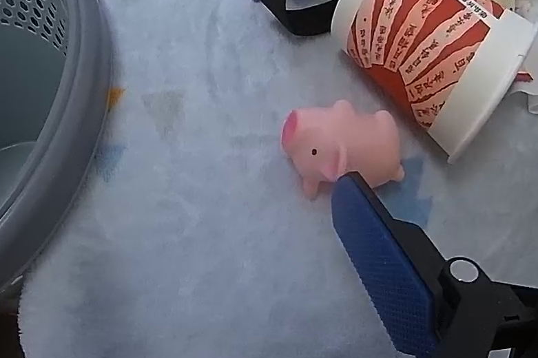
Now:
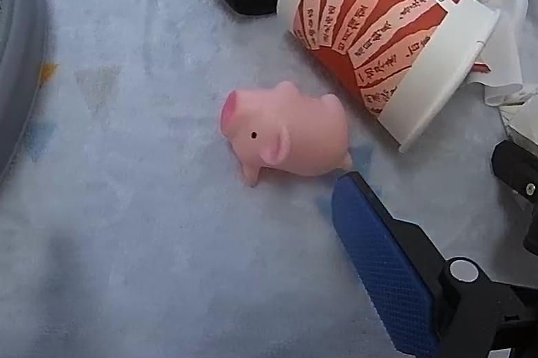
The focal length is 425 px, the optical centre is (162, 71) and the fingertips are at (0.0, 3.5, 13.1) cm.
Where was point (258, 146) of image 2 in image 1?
[318, 162]
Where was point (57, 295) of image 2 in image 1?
[129, 306]
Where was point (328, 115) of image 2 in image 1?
[382, 130]
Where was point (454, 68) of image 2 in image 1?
[497, 81]
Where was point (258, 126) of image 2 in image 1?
[318, 143]
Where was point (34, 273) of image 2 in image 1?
[107, 286]
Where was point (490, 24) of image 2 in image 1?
[530, 37]
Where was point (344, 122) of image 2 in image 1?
[396, 136]
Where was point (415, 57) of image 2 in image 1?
[461, 72]
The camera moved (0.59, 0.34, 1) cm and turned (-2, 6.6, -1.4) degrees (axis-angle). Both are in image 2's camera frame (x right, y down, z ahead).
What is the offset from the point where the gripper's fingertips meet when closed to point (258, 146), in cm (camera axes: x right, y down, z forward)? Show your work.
Same point in image 1: (318, 162)
Lens distortion: too large to triangulate
Depth ≈ 13.9 cm
Right of the camera = (x - centre x) × depth / focal length = (258 - 162) × 13.9 / 425 = 3.1 cm
Down from the camera = (y - centre y) × depth / focal length = (146 - 71) × 13.9 / 425 = 2.5 cm
Offset = (right, down, depth) - fingertips = (3.1, 2.5, 13.9) - (0.0, 3.5, 13.1) = (3.1, -1.0, 0.8) cm
If I closed now, would that point be between the fingertips? maybe
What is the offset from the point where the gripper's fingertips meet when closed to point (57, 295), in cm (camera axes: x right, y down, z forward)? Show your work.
Same point in image 1: (129, 306)
Lens distortion: too large to triangulate
Depth ≈ 13.0 cm
Right of the camera ≈ -3.7 cm
Down from the camera ≈ 7.8 cm
Offset = (right, down, depth) - fingertips = (-3.7, 7.8, 13.0) - (0.0, 3.5, 13.1) = (-3.7, 4.3, -0.1) cm
If I closed now, would that point be between the fingertips? no
